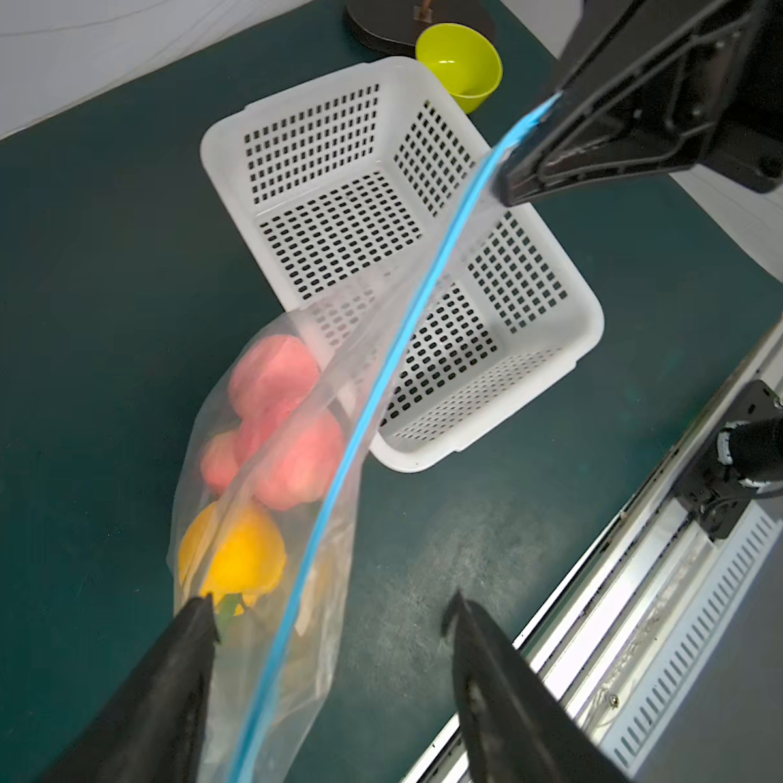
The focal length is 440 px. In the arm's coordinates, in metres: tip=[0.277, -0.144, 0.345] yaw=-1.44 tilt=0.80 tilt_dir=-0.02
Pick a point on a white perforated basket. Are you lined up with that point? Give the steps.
White perforated basket: at (592, 324)
Spot straight below the gripper: (284, 557)
Gap right in the image ≈ 0.271 m
Gap up in the image ≈ 0.191 m
Image right, in the arm's axes = (cos(yaw), sin(yaw)) = (cos(-1.44), sin(-1.44)) = (0.130, -0.991)
Image up, in the arm's axes = (-sin(yaw), cos(yaw)) = (0.991, 0.130)
Move = gap right * image right + gap up * image up = 0.271 * (0.130, -0.991) + 0.191 * (0.991, 0.130) = (0.225, -0.244) m
Target = tip + move = (0.277, -0.144) + (0.225, -0.244) = (0.502, -0.388) m
Distance to move = sqrt(0.225^2 + (-0.244)^2) = 0.332 m
Lined up (within 0.02 m)? 0.332 >= 0.02, so no
